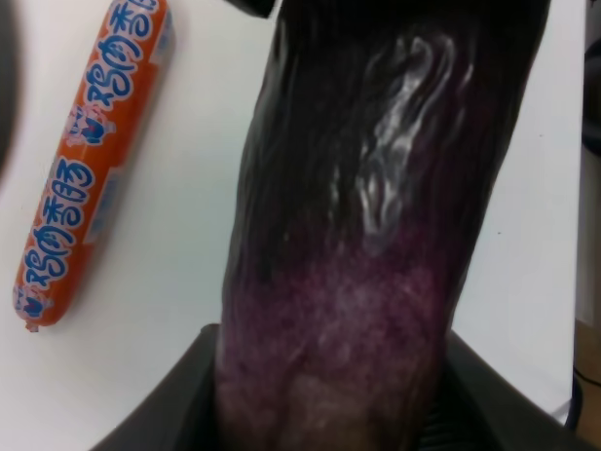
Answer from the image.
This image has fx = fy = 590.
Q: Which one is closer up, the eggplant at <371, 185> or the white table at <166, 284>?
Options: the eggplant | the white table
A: the eggplant
